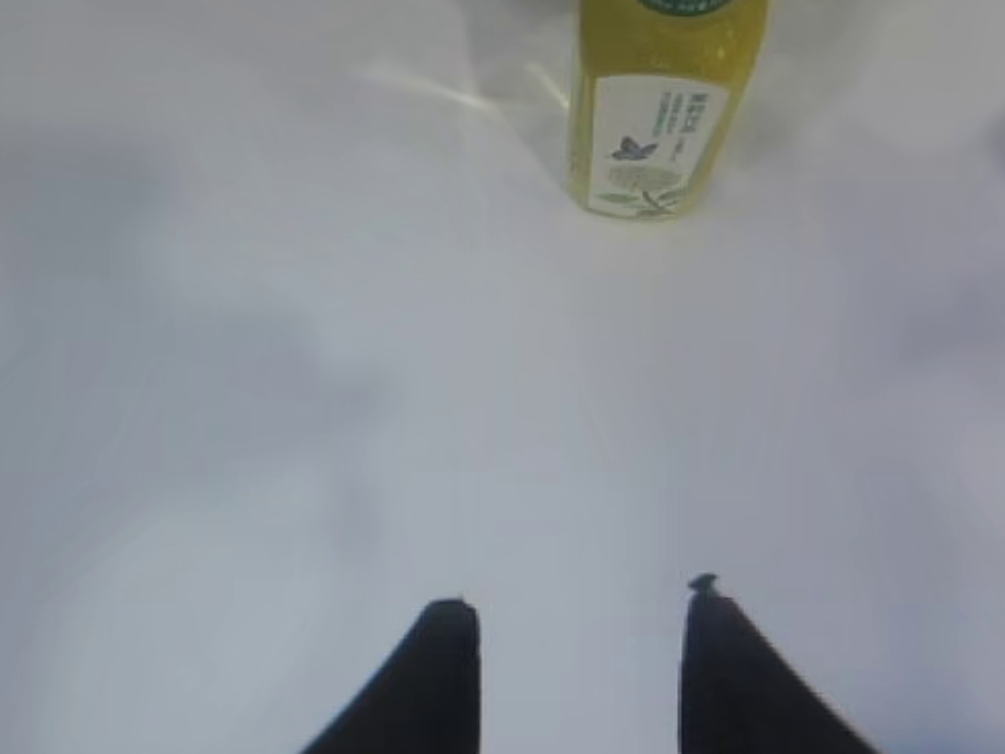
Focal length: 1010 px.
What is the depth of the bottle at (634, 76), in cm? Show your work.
Actual size ≈ 5.8 cm
Endpoints: (573, 72), (747, 86)
Apparent size = √((747 − 573)² + (86 − 72)²) = 175 px
Distance from the camera = focal length × actual size ÷ apparent size = 1010 × 5.8 ÷ 175 = 33.5 cm
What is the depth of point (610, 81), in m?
0.333
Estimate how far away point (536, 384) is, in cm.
43.4
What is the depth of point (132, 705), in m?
0.405
